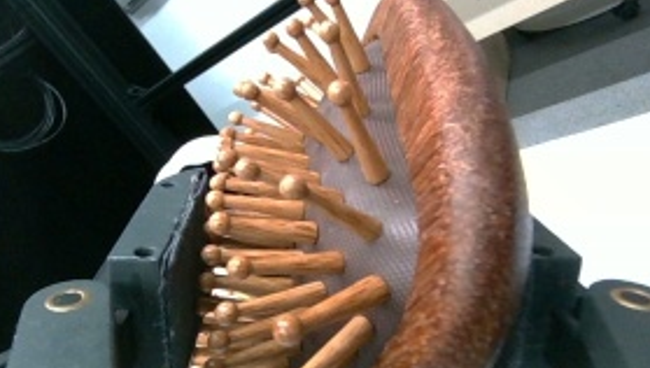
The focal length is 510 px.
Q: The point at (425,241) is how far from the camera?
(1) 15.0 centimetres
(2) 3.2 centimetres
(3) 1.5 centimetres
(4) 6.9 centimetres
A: (4)
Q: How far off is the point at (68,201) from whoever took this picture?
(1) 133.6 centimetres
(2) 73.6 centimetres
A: (1)
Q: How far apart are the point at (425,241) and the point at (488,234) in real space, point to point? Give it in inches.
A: 0.3 inches
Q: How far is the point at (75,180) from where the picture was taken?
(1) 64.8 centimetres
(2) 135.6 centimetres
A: (2)
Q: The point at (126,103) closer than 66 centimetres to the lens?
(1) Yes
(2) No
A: (2)
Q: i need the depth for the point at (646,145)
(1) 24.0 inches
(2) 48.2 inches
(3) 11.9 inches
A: (3)
